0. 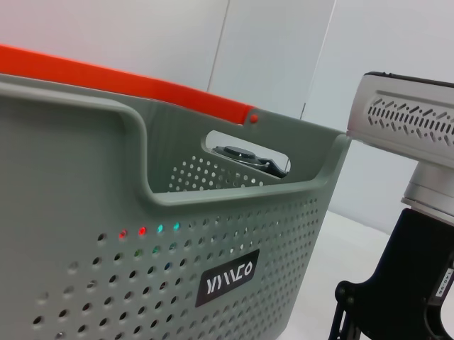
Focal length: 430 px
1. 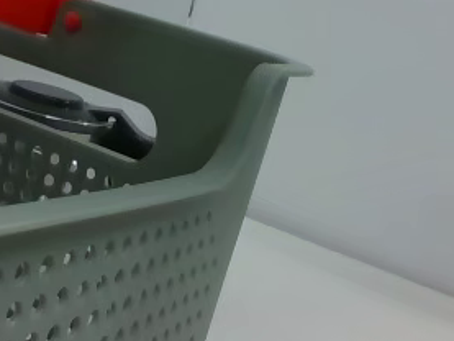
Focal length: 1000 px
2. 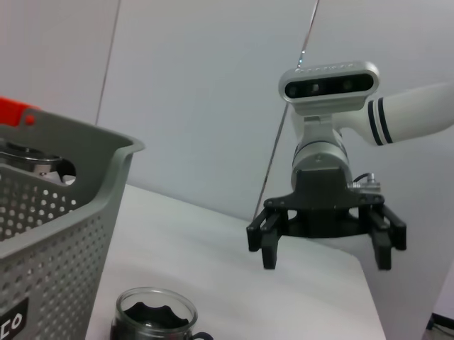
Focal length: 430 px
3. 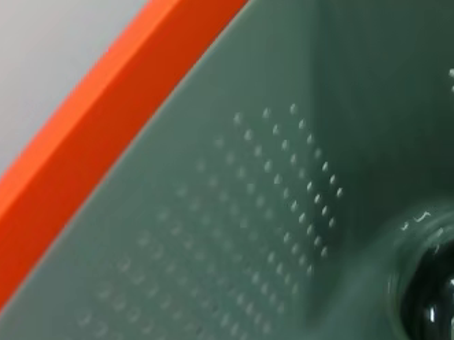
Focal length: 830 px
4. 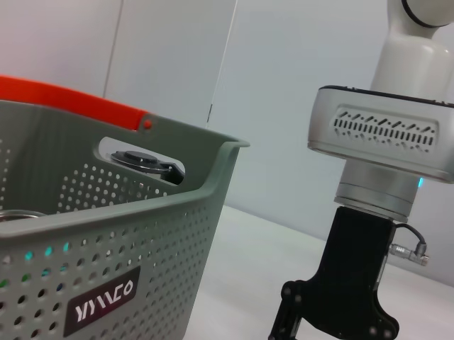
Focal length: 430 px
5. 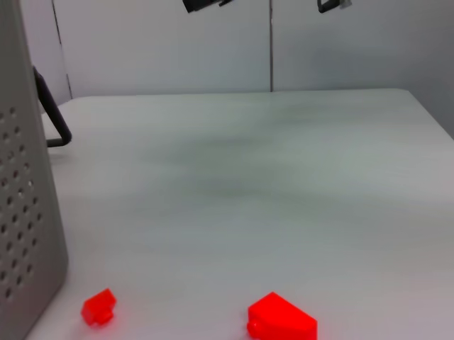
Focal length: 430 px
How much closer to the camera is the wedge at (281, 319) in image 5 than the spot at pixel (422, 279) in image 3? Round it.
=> 12 cm
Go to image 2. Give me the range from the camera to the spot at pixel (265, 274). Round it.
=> 66 cm
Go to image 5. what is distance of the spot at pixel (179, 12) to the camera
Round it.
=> 75 cm
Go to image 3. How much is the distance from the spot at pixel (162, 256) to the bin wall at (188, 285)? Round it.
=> 2 cm
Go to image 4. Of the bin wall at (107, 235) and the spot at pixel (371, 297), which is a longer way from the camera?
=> the spot at pixel (371, 297)
